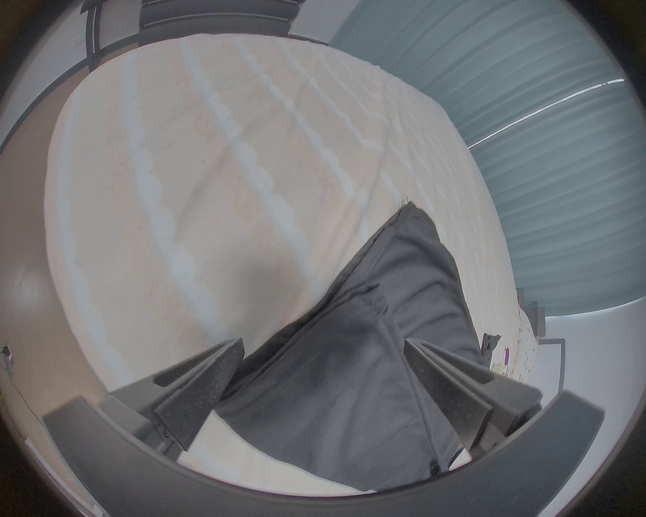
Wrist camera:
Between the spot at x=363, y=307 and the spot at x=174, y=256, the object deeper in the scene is the spot at x=363, y=307.
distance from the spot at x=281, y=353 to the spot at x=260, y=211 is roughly 3.8 inches
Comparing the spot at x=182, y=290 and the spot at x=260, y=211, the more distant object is the spot at x=260, y=211.
